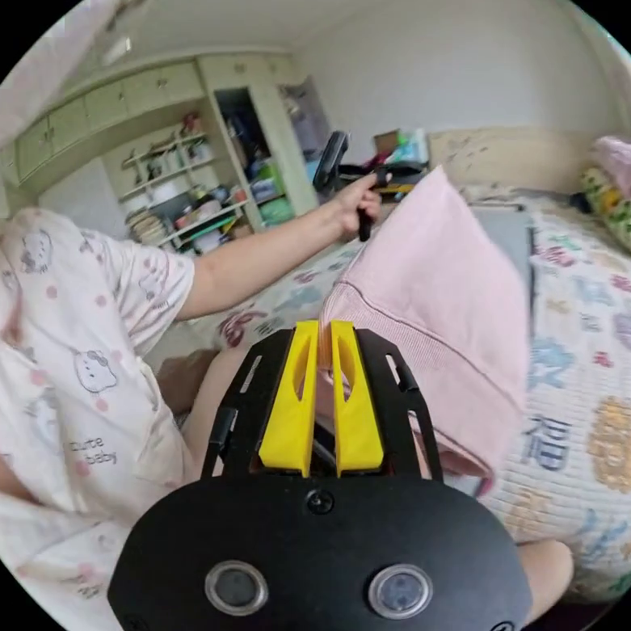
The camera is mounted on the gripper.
[request] Depth reading at pixel <275, 194>, in m? Digits only.
[reply] 2.81
[request] What's the range from the camera to pixel <208, 181>, in m? Digits only.
[reply] 2.67
[request] Give the depth of pixel <337, 490> relative to the camera. In m, please. Digits only.
[reply] 0.04
